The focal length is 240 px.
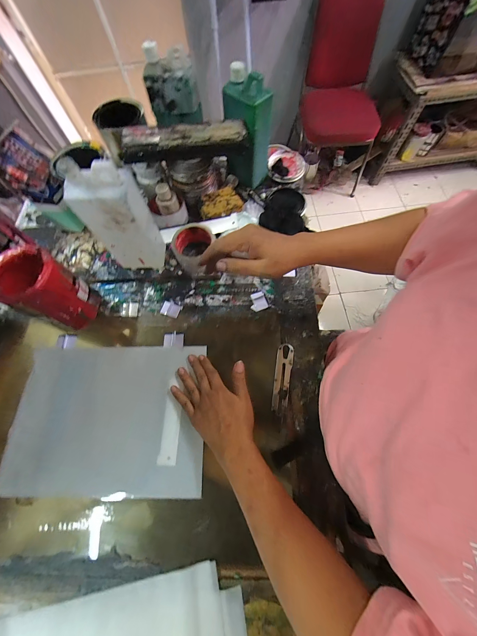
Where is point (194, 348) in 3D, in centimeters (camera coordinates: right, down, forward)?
(-8.9, 6.2, 47.3)

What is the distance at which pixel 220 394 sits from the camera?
38.9 centimetres

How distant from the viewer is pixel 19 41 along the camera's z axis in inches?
50.21

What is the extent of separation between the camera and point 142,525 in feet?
1.251

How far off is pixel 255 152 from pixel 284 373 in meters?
0.516

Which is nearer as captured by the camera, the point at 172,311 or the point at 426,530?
the point at 426,530

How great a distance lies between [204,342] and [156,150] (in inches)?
15.51

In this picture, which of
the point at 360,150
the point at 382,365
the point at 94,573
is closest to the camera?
the point at 382,365

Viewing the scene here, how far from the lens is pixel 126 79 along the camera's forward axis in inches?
58.65

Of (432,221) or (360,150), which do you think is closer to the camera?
(432,221)

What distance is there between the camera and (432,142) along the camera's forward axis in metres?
1.537

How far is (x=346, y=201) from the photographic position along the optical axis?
169.6cm

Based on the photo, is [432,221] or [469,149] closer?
[432,221]

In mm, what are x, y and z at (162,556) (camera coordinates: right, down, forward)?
(-116, 363, 359)

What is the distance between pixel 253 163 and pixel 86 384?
0.627 m

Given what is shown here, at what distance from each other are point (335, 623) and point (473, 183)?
2.643 metres

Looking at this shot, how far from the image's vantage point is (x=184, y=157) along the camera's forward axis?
0.490 metres

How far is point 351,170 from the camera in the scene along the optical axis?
170.0 cm

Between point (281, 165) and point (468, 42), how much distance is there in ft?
4.799

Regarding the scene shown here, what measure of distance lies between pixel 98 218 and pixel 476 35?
6.380 feet

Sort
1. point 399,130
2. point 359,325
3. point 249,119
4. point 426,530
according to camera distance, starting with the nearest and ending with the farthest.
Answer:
point 426,530 → point 249,119 → point 359,325 → point 399,130

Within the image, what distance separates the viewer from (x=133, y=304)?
0.511 metres

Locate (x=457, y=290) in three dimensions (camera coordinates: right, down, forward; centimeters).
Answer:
(19.7, -2.5, 21.2)
